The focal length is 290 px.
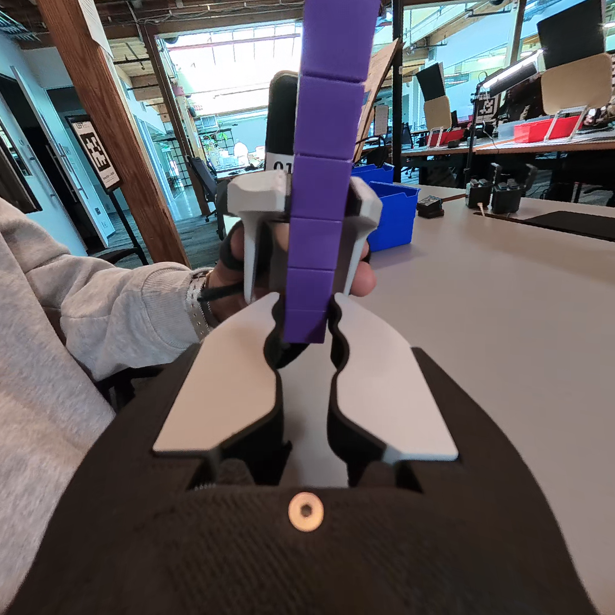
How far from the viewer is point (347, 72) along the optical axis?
86mm

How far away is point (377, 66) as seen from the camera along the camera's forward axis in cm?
115.9

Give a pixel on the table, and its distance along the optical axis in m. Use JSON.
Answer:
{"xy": [485, 322], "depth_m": 0.325}

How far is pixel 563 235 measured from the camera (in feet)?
1.650

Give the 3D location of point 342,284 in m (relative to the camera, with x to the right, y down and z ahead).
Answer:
(0.018, -0.011, 0.147)

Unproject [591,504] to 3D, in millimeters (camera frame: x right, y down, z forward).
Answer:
(164, 114, 164)

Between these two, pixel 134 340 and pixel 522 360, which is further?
pixel 134 340

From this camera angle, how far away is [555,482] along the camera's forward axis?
0.580 feet

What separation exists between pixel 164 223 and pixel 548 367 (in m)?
1.906

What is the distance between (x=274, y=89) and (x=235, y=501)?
234 mm

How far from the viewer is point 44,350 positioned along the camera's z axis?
281 mm

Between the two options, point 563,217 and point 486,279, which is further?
point 563,217

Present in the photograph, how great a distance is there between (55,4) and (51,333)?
182.9cm

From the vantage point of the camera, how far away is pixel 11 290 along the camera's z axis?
0.273 metres

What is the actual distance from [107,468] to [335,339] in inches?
2.81

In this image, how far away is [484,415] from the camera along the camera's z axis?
0.238ft

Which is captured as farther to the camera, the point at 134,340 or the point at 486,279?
the point at 486,279

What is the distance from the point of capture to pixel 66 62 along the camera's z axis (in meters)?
1.353
